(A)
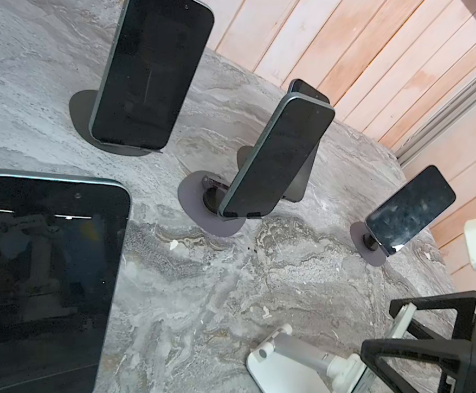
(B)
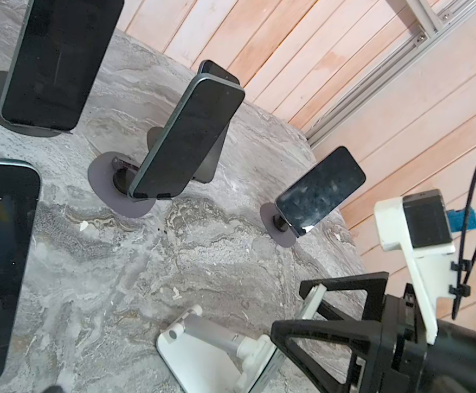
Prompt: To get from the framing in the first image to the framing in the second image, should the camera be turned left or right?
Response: right

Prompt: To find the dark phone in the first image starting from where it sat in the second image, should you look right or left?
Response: right

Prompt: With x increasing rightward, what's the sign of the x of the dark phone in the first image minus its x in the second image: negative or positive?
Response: positive

